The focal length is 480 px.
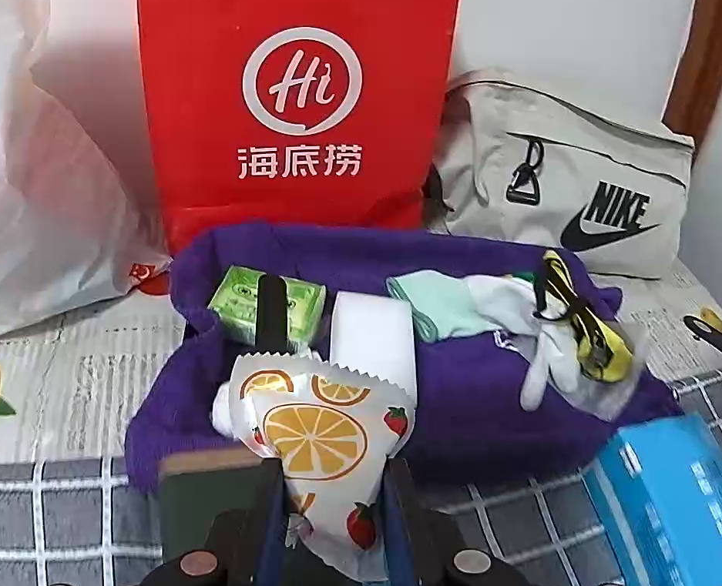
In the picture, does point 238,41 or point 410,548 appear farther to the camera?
point 238,41

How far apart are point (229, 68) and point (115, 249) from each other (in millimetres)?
161

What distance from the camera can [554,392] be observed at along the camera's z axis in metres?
0.33

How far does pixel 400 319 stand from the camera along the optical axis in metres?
0.31

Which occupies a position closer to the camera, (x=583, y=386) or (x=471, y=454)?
(x=471, y=454)

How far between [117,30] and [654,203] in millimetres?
556

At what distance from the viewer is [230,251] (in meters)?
0.36

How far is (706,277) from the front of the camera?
24.41 inches

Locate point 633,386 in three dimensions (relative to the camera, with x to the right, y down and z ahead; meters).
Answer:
(0.204, 0.063, 0.307)

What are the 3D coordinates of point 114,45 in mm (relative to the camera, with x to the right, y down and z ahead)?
(-213, -230, 341)

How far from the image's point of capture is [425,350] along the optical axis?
337 millimetres

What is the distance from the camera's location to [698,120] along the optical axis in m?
0.57

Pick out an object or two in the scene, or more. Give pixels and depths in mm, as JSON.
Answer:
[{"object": "fruit-print packet", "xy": [316, 434], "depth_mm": 116}, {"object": "red bag", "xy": [297, 88], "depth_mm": 319}]

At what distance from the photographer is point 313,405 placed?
12.2cm

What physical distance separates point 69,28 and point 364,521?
44.4 cm

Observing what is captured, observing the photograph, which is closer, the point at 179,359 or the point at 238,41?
the point at 179,359

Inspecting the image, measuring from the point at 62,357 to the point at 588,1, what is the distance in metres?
0.67

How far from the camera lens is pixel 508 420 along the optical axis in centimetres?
30.1
